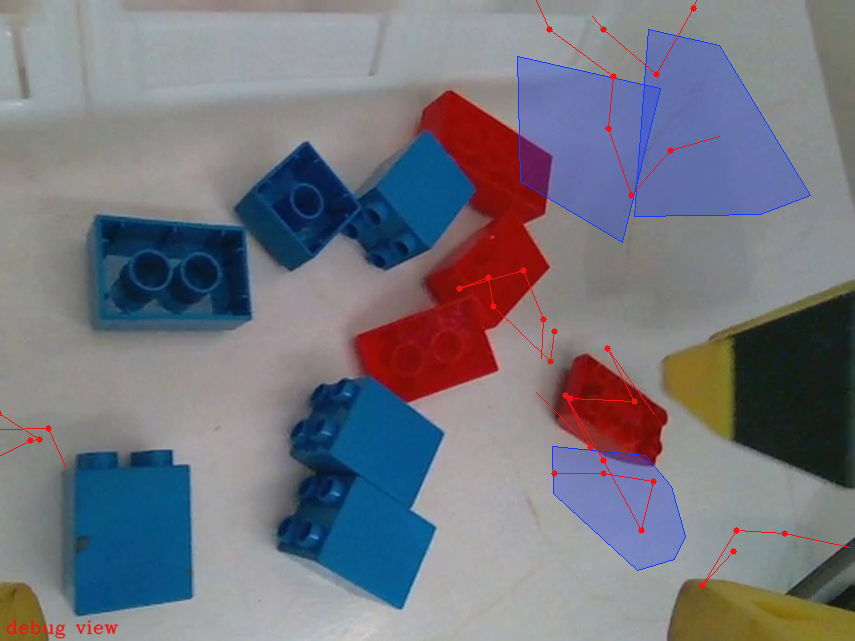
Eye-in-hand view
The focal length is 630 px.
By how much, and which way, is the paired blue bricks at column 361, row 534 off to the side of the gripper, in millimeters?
3 millimetres right
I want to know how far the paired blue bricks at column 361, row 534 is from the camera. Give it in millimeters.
~208 millimetres
